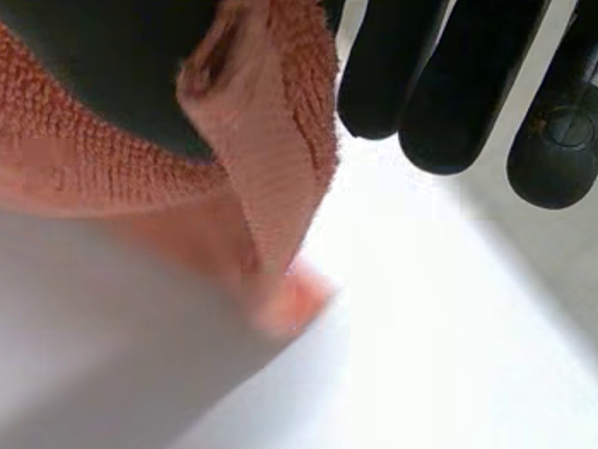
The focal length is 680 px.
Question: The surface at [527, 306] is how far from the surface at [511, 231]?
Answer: 8.6 cm.

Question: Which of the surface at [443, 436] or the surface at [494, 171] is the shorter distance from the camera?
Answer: The surface at [443, 436].

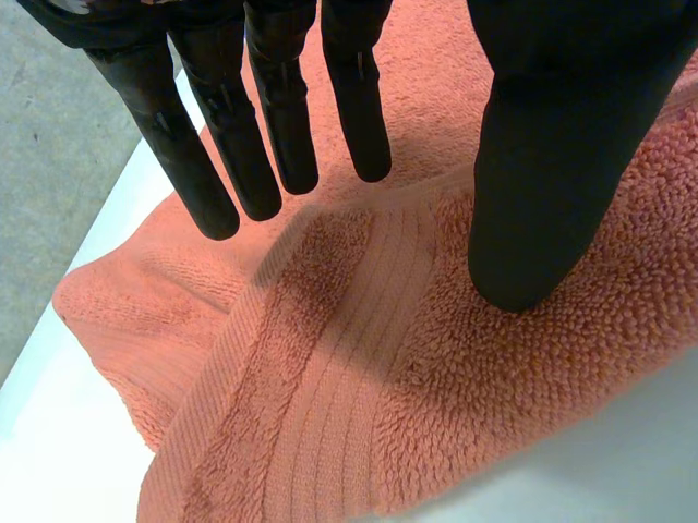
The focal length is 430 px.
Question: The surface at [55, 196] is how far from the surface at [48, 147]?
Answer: 6.0 cm.

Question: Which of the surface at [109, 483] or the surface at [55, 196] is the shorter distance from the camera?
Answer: The surface at [109, 483].

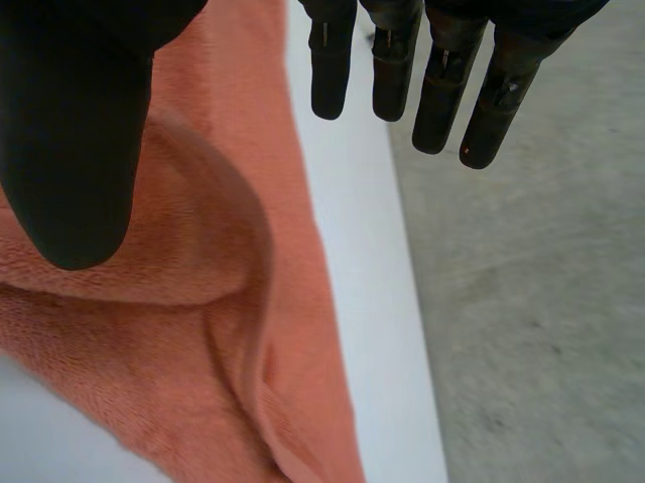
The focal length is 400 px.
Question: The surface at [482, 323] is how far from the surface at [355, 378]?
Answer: 24.4 cm.

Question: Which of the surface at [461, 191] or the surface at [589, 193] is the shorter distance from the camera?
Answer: The surface at [589, 193].

